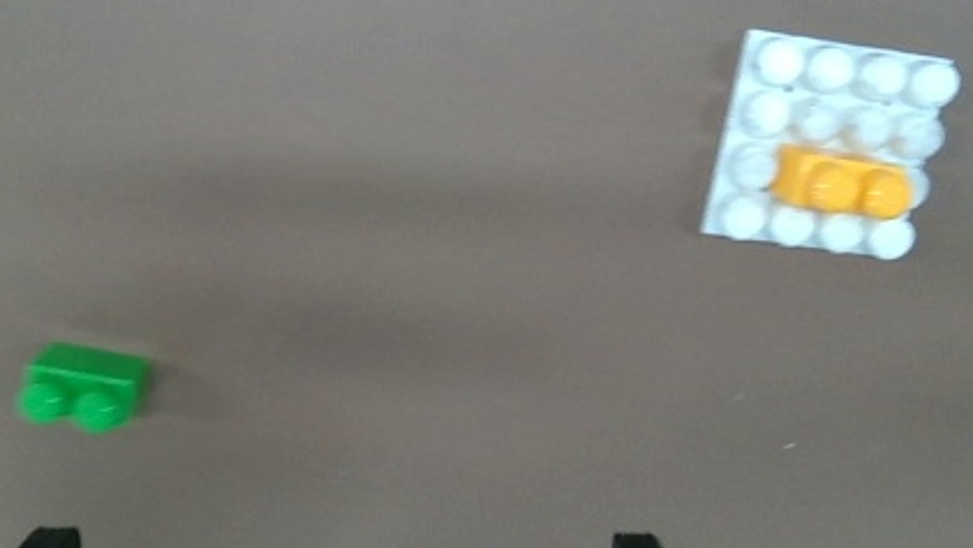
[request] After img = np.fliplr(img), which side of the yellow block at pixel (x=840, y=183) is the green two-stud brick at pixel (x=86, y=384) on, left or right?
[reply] right
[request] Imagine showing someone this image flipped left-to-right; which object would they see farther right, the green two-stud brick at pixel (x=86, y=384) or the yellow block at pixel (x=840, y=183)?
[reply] the green two-stud brick
